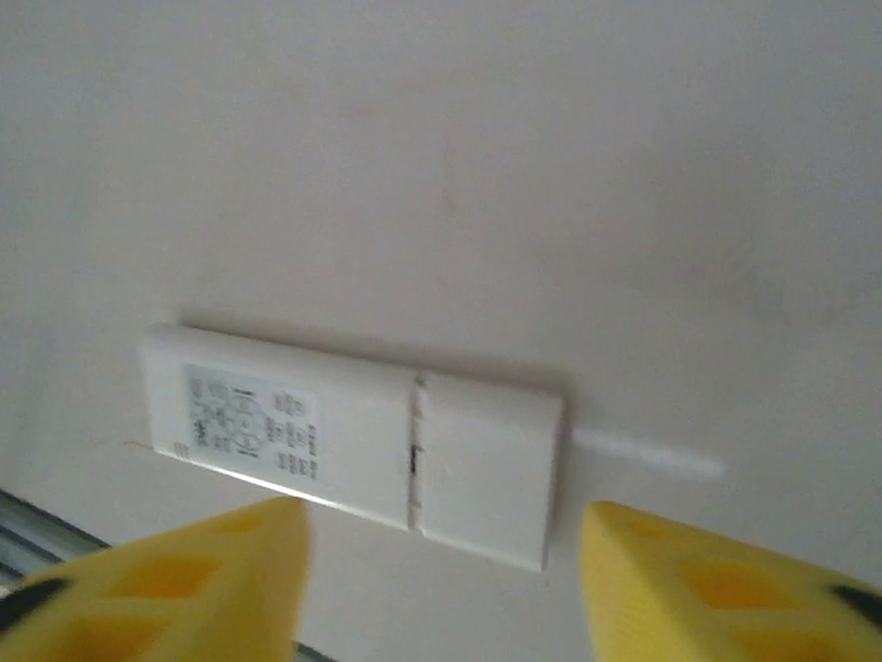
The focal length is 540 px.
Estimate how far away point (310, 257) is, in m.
0.177
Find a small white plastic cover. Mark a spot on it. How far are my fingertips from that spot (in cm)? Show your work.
Where the fingertips would meet: at (446, 524), depth: about 9.4 cm
Small white plastic cover: at (488, 435), depth: about 15.3 cm
Ahead = object depth - fingertip depth = 15.3 - 9.4 = 5.9 cm
Right of the fingertips: about 1.3 cm
Down from the fingertips: about -0.4 cm
Distance = sqrt(ahead^2 + right^2 + down^2) = sqrt(5.9^2 + 1.3^2 + (-0.4)^2) = 6.1 cm
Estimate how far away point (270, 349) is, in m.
0.181
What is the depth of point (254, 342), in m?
0.185
